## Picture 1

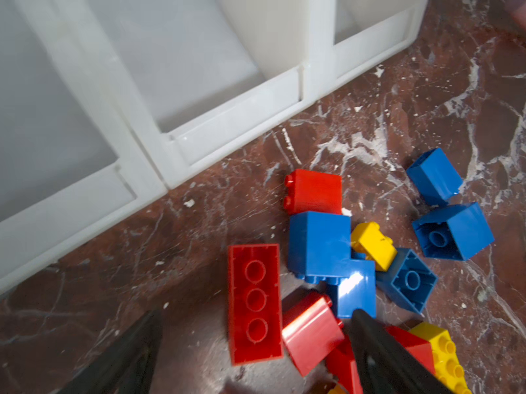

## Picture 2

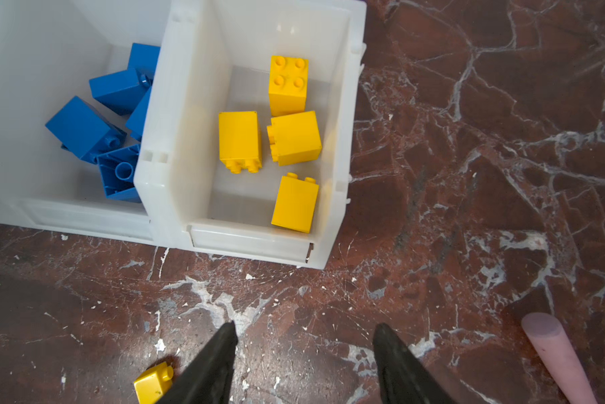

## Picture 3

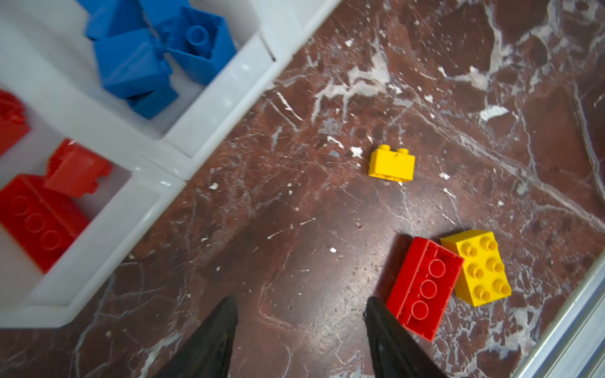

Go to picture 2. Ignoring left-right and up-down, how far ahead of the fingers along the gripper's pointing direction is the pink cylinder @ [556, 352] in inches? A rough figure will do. 2
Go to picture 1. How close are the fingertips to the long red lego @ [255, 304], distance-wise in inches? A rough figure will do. 2
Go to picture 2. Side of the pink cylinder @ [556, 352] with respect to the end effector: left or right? right
